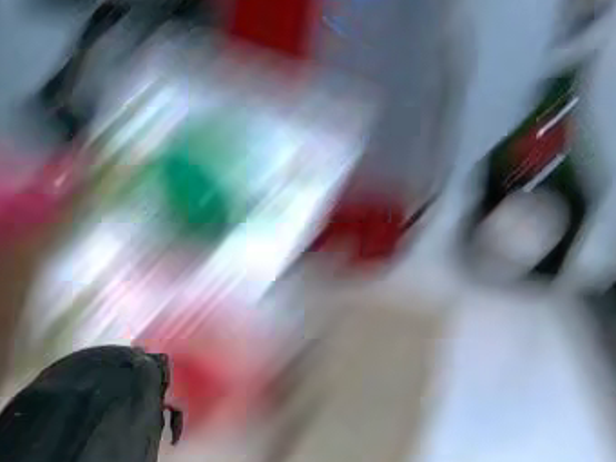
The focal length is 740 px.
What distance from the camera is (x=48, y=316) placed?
22.8 cm

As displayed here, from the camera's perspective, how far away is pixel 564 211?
0.550 metres

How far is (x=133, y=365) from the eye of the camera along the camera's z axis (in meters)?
0.089

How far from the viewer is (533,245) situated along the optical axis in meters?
0.560

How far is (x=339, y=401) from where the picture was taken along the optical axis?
25.9 cm
